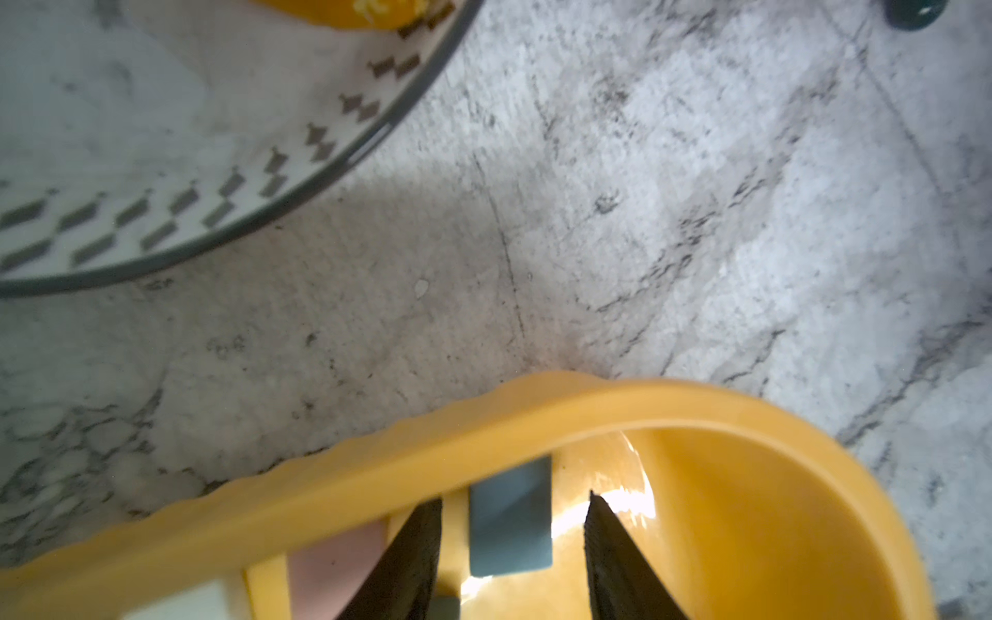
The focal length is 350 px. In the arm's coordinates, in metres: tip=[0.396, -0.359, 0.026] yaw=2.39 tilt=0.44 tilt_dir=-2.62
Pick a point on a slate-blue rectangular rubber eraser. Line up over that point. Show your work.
Slate-blue rectangular rubber eraser: pixel (511, 498)
Spot straight below the gripper: (507, 511)
Gap right in the picture ≈ 0.002 m
Gap up in the picture ≈ 0.003 m
Picture right, in the arm's axes = (cos(yaw), sin(yaw)) = (cos(2.39), sin(2.39)) = (-0.731, 0.683)
Picture up, in the arm's axes = (-sin(yaw), cos(yaw)) = (-0.683, -0.731)
Move = gap right * picture right + gap up * picture up = 0.002 * (-0.731, 0.683) + 0.003 * (-0.683, -0.731) = (-0.004, -0.001) m
Goal = tip + move = (0.396, -0.359) + (-0.004, -0.001) = (0.392, -0.360) m
Distance to move = sqrt((-0.004)^2 + (-0.001)^2) = 0.004 m
Lined up to begin with (within 0.02 m)? 0.004 < 0.02, so yes
